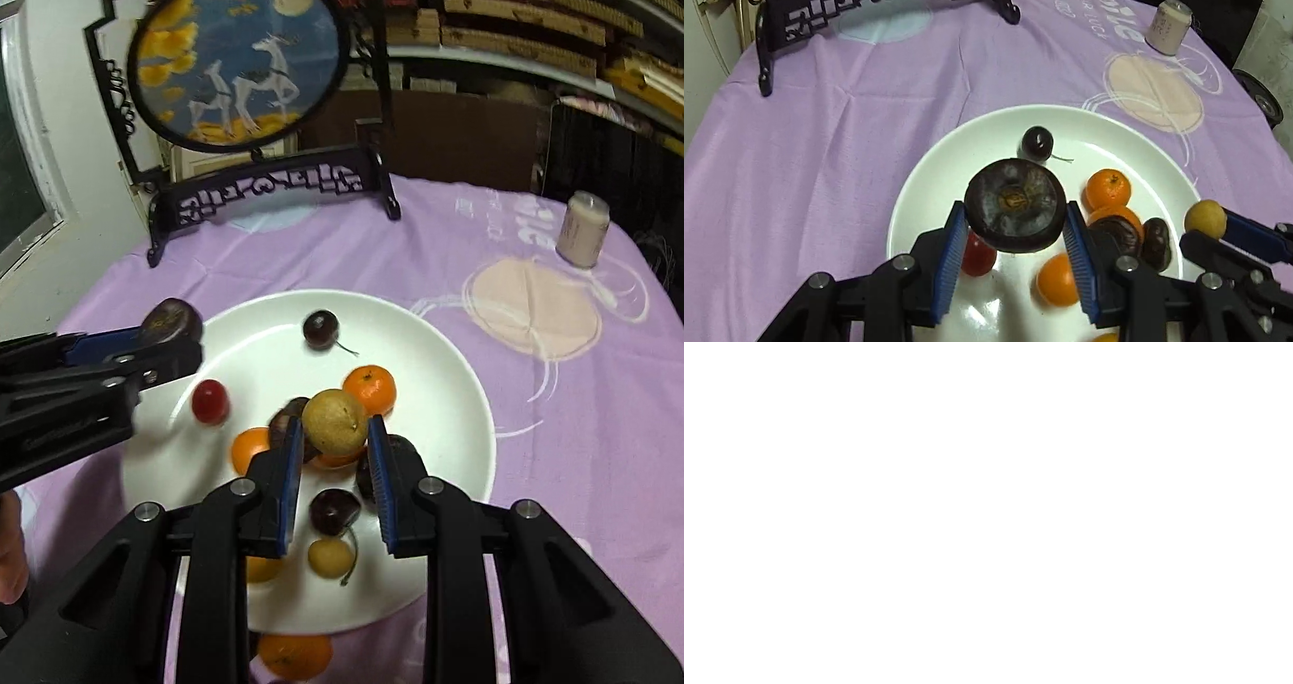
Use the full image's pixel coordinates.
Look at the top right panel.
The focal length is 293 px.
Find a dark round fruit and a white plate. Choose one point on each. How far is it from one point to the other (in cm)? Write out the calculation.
Dark round fruit: at (1014, 211), depth ~ 10.8 cm
White plate: at (937, 183), depth ~ 20.8 cm
Gap across the image ~ 5.7 cm
Depth gap = 20.8 - 10.8 = 10.0 cm
Total distance = sqrt(gap across the image**2 + depth gap**2) = sqrt(5.7**2 + 10.0**2) = 11.5 cm
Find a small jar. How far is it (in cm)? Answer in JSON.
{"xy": [1167, 25], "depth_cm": 41.6}
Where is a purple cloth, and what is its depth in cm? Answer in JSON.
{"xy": [800, 164], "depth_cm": 22.0}
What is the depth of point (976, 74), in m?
0.331
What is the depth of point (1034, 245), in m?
0.104
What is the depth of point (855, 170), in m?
0.228
